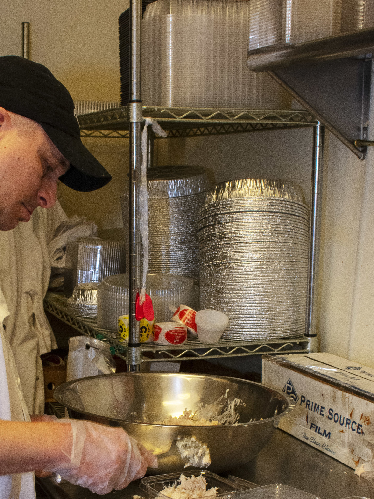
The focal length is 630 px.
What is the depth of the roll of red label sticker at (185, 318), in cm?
171.9
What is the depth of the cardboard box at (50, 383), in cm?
252.0
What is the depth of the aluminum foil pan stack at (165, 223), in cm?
195.0
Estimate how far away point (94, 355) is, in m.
2.00
